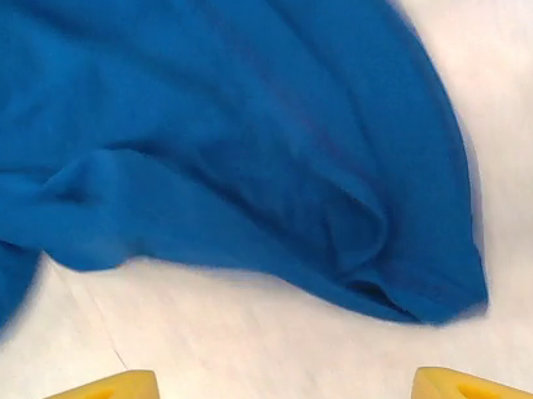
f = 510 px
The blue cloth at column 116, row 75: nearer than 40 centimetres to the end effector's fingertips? yes
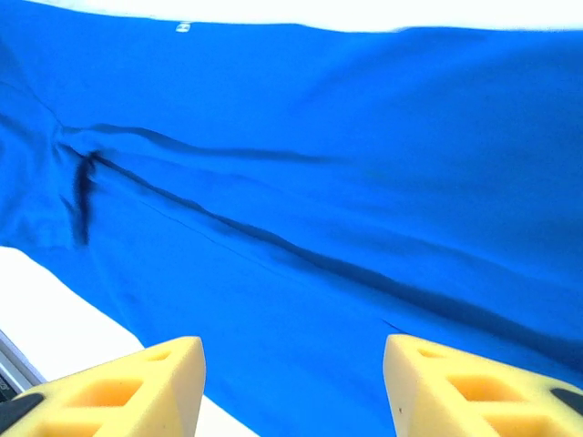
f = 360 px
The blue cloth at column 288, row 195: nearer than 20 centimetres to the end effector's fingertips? yes
